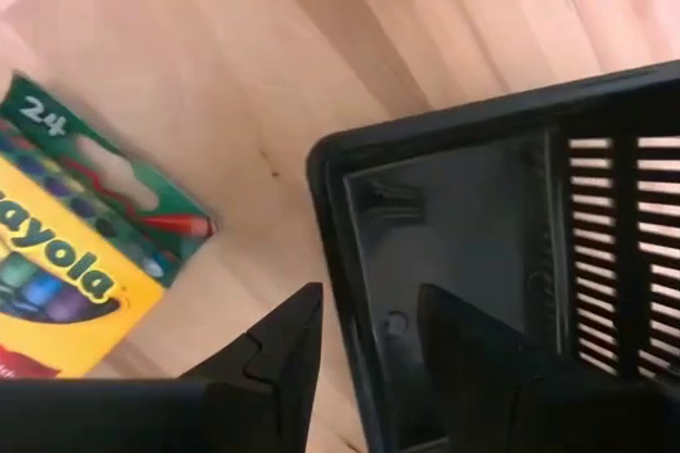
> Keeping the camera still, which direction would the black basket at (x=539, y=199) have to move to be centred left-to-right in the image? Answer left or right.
left
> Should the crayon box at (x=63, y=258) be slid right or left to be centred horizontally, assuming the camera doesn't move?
right
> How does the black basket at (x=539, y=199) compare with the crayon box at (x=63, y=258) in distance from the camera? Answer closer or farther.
farther
